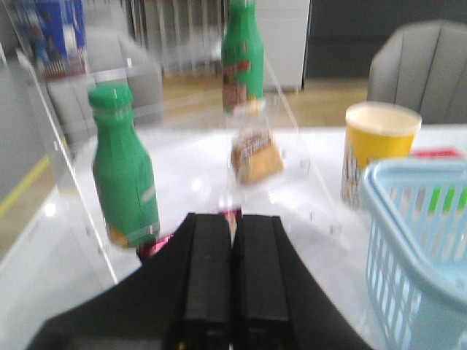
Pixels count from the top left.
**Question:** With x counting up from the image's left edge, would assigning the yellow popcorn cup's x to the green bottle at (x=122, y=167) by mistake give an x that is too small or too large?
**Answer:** Too large

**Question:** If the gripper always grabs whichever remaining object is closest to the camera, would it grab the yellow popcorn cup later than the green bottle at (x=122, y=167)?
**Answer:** Yes

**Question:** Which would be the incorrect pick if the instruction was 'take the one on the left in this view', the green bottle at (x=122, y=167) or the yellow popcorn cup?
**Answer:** The yellow popcorn cup

